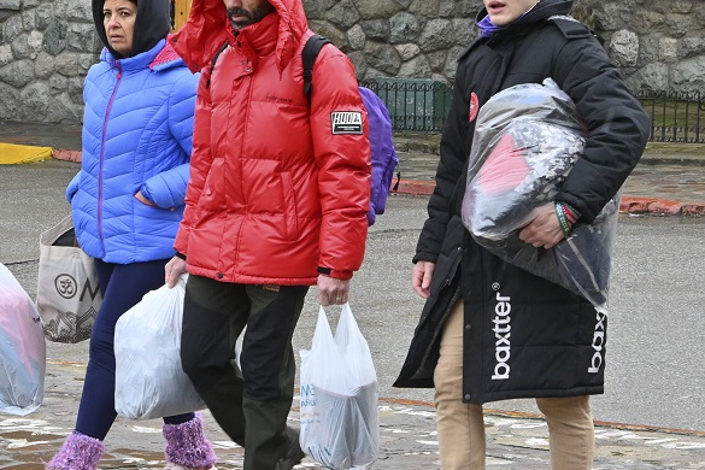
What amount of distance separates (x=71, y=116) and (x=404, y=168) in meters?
5.10

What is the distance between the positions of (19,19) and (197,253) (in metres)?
16.1

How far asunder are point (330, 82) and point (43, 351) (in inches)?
62.1

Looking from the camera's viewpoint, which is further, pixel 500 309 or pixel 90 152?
pixel 90 152

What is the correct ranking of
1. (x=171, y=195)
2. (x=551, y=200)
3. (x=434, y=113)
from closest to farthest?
1. (x=551, y=200)
2. (x=171, y=195)
3. (x=434, y=113)

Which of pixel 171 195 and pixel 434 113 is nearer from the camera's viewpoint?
pixel 171 195

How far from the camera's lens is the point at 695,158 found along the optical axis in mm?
18523

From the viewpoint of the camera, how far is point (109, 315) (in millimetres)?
7070

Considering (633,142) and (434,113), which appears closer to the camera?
(633,142)

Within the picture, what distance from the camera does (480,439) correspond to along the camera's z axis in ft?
20.3

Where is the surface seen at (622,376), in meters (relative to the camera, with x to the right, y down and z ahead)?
(1.22, 0.64, 9.59)

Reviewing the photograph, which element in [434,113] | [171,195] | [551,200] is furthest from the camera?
[434,113]

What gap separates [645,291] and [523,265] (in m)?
6.20

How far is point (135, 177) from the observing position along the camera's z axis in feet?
23.0

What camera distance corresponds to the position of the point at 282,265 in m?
6.36

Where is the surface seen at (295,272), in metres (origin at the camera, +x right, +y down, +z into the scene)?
(-0.17, 0.11, 6.38)

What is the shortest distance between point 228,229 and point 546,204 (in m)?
1.09

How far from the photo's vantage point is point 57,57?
71.6 feet

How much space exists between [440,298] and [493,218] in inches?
14.4

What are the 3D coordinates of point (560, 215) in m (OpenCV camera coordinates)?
(0.57, -0.05, 5.83)

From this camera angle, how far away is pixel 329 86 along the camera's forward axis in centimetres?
634

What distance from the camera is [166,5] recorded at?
717 centimetres

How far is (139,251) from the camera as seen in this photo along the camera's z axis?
6996mm
